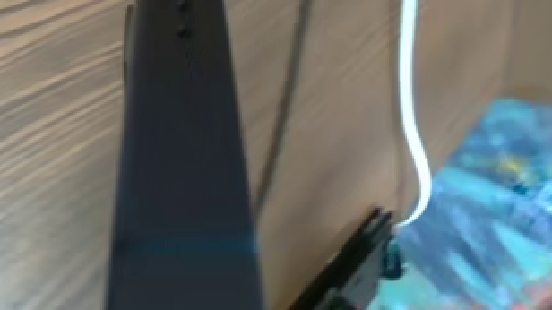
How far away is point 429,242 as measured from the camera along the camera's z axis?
3.781 feet

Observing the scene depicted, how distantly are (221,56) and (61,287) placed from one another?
236 mm

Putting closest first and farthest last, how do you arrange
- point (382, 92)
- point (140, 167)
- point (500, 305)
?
point (140, 167) → point (382, 92) → point (500, 305)

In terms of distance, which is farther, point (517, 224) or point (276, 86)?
point (517, 224)

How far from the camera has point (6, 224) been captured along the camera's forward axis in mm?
249

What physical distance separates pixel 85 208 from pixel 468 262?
97.0cm

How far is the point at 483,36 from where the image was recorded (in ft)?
2.526

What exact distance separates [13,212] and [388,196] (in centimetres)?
46.0

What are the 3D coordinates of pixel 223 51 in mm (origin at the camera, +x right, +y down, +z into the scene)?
(-9, -16, 92)

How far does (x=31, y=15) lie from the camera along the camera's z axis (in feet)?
0.773

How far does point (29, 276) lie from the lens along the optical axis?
0.876 feet

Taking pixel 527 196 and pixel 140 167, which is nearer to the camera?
pixel 140 167

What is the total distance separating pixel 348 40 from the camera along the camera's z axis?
0.480 metres

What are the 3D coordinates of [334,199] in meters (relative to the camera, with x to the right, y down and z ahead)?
(0.050, 0.040, 0.534)

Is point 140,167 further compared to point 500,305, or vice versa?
point 500,305

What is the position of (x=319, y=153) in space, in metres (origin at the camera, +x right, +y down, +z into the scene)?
(0.034, -0.001, 0.488)

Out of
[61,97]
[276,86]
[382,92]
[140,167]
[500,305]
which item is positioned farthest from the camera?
[500,305]

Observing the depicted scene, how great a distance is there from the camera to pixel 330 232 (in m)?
0.546

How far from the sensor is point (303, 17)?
414 mm

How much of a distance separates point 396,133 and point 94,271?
1.284 ft

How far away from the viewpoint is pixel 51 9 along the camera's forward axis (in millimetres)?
243

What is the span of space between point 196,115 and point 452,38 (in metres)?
0.644

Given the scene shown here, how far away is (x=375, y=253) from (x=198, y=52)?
0.525 metres
